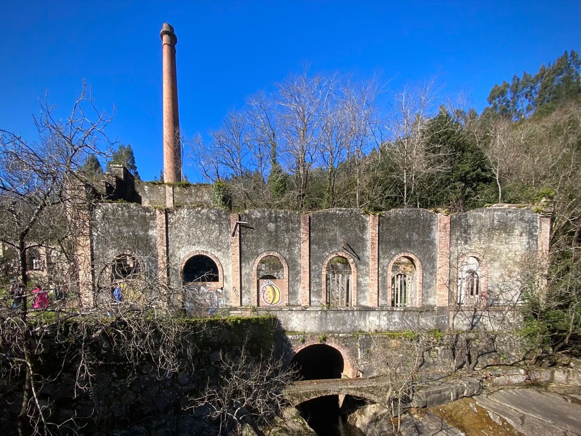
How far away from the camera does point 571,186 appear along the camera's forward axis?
13039 millimetres

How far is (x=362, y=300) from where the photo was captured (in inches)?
416

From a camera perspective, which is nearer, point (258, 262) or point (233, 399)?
point (233, 399)

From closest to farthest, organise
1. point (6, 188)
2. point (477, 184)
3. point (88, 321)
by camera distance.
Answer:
point (6, 188) → point (88, 321) → point (477, 184)

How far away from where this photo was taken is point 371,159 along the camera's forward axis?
18.6m

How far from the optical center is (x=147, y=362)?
20.9 ft

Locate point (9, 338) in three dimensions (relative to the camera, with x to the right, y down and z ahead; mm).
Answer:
(-4067, 1746, 4023)

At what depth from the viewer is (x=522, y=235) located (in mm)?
10398

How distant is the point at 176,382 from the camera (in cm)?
666

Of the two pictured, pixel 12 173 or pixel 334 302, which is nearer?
pixel 12 173

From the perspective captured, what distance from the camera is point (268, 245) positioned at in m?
10.5

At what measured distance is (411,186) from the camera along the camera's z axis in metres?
17.0

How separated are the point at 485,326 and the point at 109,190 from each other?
16444mm

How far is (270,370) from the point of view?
8195 millimetres

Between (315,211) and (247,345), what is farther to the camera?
(315,211)

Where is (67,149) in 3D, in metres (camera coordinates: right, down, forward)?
(-3.45, -1.06, 4.32)

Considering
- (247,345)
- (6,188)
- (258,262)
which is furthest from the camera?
(258,262)

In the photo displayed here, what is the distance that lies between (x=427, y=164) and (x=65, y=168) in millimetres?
16896

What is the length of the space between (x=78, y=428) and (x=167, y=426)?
1.75 metres

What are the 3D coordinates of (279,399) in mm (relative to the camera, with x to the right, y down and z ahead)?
(-318, 5062, 7758)

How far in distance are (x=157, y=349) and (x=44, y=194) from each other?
4072mm

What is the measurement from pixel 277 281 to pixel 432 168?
1138 cm

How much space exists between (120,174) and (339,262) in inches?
454
